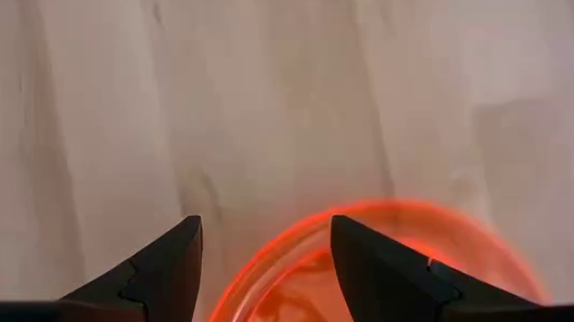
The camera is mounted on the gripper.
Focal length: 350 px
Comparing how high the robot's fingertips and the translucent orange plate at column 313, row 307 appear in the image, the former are higher.
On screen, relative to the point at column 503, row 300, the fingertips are higher.
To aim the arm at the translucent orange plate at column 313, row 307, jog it 20 mm right and 49 mm down.
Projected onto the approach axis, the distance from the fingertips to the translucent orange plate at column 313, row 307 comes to 19 mm.
